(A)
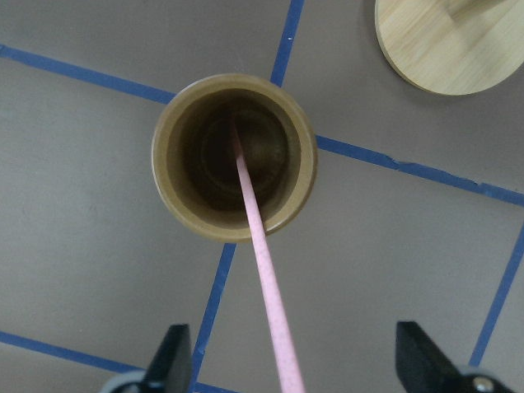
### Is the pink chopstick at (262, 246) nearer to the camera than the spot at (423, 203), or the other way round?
pink chopstick at (262, 246)

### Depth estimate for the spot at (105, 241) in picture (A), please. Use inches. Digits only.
12.7

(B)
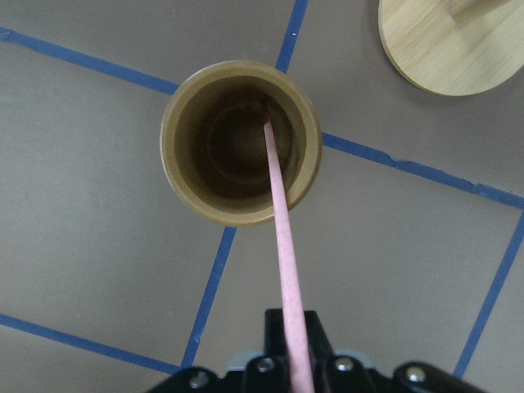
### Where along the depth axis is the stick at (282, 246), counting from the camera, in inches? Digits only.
6.8

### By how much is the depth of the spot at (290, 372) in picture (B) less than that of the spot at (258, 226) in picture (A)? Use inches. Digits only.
2.6

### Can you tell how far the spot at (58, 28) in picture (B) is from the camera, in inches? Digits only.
11.8

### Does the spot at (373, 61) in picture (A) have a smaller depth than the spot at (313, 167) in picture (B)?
No.

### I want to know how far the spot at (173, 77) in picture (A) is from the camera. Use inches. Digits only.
11.9

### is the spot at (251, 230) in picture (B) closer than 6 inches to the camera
No.

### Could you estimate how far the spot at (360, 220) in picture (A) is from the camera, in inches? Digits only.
12.5

